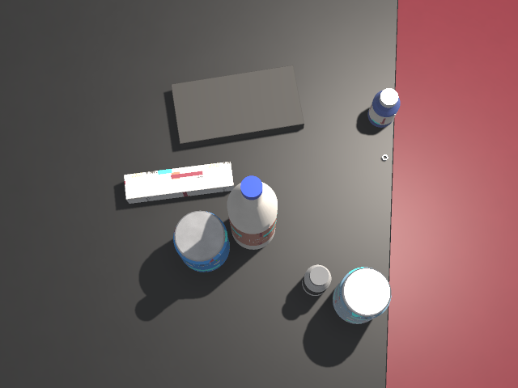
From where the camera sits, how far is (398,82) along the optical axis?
7.455ft

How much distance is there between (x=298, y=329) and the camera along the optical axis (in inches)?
51.24

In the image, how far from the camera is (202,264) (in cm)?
123.1

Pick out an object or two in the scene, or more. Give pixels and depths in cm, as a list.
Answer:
- bottle (252, 212): 111.6 cm
- jar (362, 295): 117.6 cm

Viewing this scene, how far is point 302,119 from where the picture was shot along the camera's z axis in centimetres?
135.5

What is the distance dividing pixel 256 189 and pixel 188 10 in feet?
1.73

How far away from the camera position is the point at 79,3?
4.715 ft

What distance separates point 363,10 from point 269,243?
469 mm

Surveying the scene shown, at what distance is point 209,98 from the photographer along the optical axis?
136.4cm

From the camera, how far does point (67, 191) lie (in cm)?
135.6

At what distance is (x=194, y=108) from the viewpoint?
136.0cm

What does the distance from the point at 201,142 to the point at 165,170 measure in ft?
0.28

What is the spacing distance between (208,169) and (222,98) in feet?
0.44

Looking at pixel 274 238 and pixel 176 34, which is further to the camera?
pixel 176 34

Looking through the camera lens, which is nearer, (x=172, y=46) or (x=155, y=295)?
(x=155, y=295)

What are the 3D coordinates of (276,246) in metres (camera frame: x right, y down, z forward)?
(0.030, 0.091, 1.333)

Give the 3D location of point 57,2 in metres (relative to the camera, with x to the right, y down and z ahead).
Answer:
(-0.372, -0.355, 1.438)
